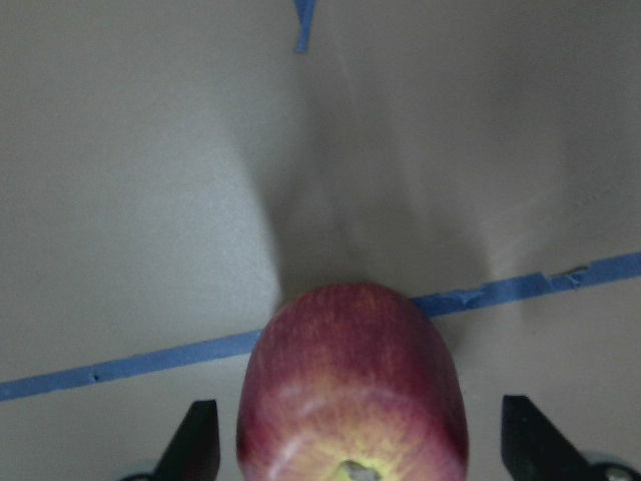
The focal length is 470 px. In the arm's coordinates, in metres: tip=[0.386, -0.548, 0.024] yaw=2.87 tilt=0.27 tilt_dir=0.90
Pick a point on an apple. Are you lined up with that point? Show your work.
Apple: pixel (351, 396)
Where the gripper would land: (359, 358)
Gap right in the picture ~ -0.001 m
Gap up in the picture ~ 0.030 m (as if seen from straight overhead; perspective puts the point's pixel below the landing spot)
Picture right, in the arm's axes = (cos(yaw), sin(yaw)) = (cos(2.87), sin(2.87)) = (-0.963, 0.268)
Picture up, in the arm's axes = (-sin(yaw), cos(yaw)) = (-0.268, -0.963)
Move = gap right * picture right + gap up * picture up = -0.001 * (-0.963, 0.268) + 0.030 * (-0.268, -0.963) = (-0.007, -0.029) m
Target = tip + move = (0.386, -0.548) + (-0.007, -0.029) = (0.379, -0.577) m
Distance to move = sqrt((-0.007)**2 + (-0.029)**2) = 0.030 m
Lined up (within 0.02 m)? 0.030 >= 0.02, so no
